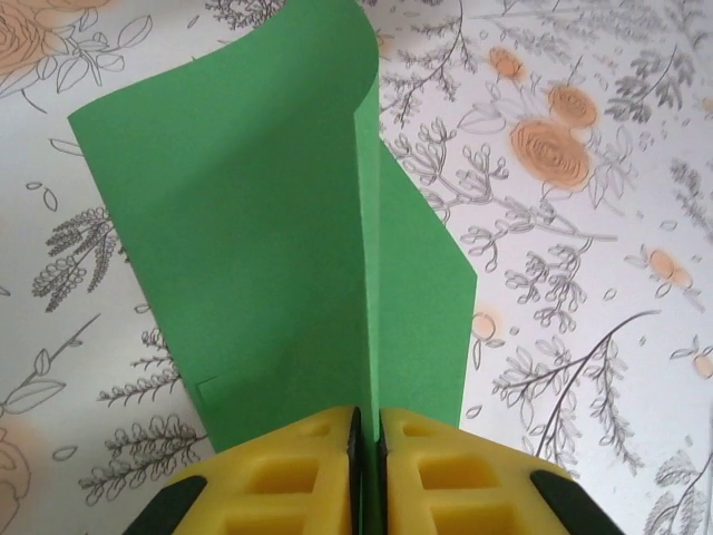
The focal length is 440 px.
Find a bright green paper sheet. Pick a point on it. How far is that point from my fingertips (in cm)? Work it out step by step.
Where the fingertips would meet: at (368, 427), depth ≈ 9.4 cm
Bright green paper sheet: at (308, 287), depth ≈ 12.9 cm
Ahead = object depth − fingertip depth = 12.9 − 9.4 = 3.5 cm
Right of the fingertips ≈ -1.7 cm
Down from the fingertips ≈ -2.9 cm
Distance = √(ahead² + right² + down²) = √(3.5² + (-1.7)² + (-2.9)²) = 4.9 cm
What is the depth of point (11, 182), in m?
0.123
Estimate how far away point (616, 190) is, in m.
0.192
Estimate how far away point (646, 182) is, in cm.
20.0
